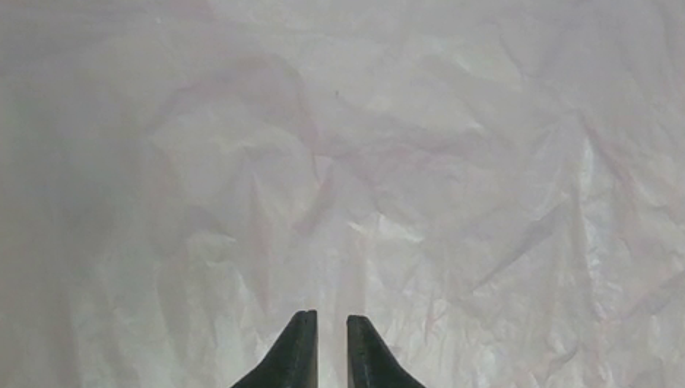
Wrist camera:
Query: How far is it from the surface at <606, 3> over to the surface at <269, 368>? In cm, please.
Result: 30.1 cm
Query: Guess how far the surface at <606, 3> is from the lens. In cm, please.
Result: 33.3 cm
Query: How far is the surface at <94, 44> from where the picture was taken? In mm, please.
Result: 235 mm
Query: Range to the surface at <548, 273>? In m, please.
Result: 0.304 m
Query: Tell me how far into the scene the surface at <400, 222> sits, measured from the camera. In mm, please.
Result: 278 mm
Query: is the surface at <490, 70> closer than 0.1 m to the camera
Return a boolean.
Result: False
